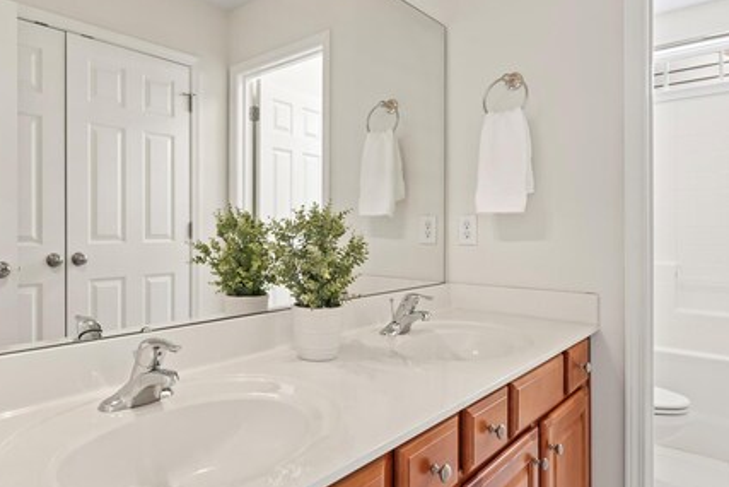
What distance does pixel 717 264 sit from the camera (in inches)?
123

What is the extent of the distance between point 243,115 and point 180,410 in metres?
0.73

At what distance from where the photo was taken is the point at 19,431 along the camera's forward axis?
73 centimetres

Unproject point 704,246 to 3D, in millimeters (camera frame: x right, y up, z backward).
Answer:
(1877, -16, -3183)

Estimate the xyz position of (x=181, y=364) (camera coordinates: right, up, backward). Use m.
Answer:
(-0.40, -0.26, -1.09)

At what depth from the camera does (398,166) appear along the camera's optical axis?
76.0 inches

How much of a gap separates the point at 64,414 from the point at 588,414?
5.14 feet

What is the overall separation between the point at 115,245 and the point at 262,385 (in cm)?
41

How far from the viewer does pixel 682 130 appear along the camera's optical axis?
3.25 meters

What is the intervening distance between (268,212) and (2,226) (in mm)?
619

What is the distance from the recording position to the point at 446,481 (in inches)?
38.2

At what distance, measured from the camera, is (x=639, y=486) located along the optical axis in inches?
69.0

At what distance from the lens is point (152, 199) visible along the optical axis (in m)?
1.09

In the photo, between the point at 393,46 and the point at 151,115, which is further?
the point at 393,46

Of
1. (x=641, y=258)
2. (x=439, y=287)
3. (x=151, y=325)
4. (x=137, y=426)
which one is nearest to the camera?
(x=137, y=426)

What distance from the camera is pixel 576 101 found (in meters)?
1.83

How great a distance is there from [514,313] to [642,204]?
54 cm

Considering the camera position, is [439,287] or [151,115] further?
[439,287]

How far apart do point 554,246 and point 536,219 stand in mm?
111

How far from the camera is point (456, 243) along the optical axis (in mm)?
2102

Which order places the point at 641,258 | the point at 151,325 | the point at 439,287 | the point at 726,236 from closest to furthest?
the point at 151,325 → the point at 641,258 → the point at 439,287 → the point at 726,236

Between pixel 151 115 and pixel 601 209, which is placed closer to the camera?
pixel 151 115

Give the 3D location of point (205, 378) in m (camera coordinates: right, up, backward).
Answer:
(-0.33, -0.28, -1.05)
